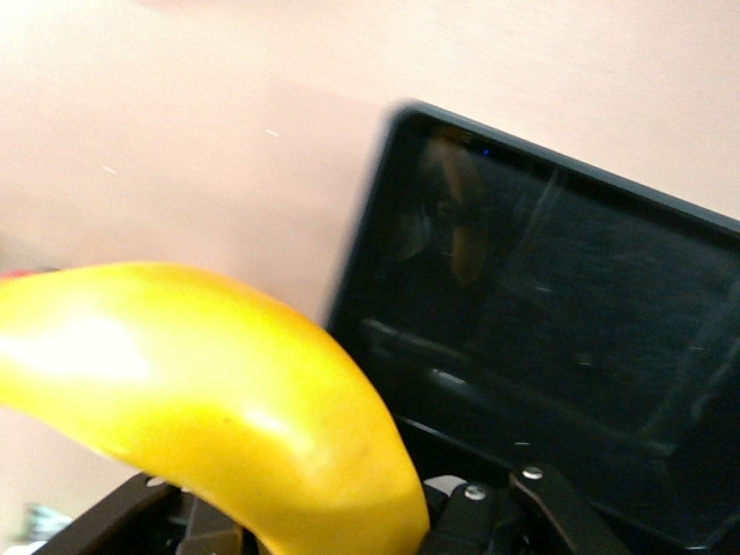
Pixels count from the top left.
Checking the spot at pixel (434, 252) against the spot at pixel (601, 121), the one with less depth is the spot at pixel (601, 121).
Going straight from the spot at pixel (434, 252) to the spot at pixel (601, 121) covers 12.5 cm.
Along the camera's viewing axis, the spot at pixel (664, 75) is 24.0 cm out.
The 3D distance between the spot at pixel (664, 75) and the spot at pixel (124, 235) comes to 39.0 cm.
The camera is separated from the spot at pixel (71, 131) by 34.3 cm.
A straight line from the spot at pixel (71, 131) to the spot at pixel (526, 379) would be 39.1 cm long.
